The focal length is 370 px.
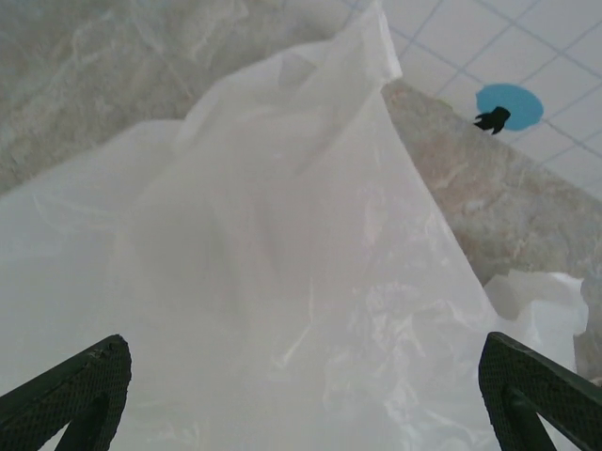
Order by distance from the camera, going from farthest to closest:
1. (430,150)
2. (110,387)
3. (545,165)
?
(545,165)
(430,150)
(110,387)

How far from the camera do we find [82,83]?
297mm

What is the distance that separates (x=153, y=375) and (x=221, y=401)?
4.8cm

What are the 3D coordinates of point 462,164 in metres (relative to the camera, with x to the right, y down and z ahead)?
(0.192, -0.074, 0.433)

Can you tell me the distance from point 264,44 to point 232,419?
13.93 inches

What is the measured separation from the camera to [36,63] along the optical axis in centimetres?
28.9

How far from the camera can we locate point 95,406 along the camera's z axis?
0.273 feet

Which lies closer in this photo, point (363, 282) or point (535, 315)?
point (535, 315)

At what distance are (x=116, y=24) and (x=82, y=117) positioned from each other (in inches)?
4.23

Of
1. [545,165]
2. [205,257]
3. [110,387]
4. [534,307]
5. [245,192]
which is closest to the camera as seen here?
[110,387]

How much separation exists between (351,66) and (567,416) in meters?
0.398

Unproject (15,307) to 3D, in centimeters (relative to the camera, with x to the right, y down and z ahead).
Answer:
(-17.5, 5.0, 22.4)

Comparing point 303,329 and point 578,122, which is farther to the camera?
point 578,122

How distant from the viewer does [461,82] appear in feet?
1.495

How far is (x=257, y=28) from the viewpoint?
395 mm

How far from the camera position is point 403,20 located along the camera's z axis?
0.414 meters

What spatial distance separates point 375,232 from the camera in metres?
0.314

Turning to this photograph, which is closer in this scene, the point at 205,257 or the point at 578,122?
the point at 205,257

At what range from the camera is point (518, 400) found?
0.083m

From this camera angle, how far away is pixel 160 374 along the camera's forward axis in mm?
240

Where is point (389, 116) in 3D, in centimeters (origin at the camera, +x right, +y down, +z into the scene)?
(10.2, -12.5, 41.9)

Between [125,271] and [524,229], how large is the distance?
16.70 inches
